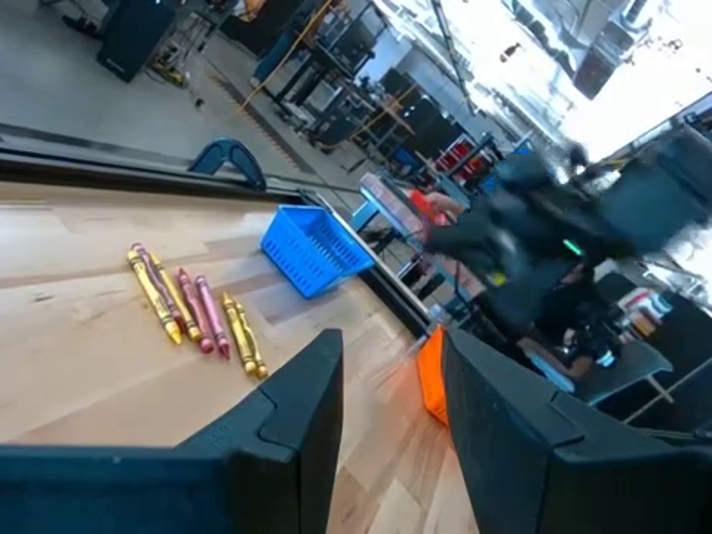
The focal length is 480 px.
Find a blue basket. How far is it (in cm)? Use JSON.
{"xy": [310, 246], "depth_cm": 54.7}
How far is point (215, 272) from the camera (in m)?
0.465
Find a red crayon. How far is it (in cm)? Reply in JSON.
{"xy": [192, 298], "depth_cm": 39.5}
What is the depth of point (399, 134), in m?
4.491
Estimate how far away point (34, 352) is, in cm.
26.4
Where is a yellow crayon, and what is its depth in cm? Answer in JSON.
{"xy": [135, 260], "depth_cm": 37.8}
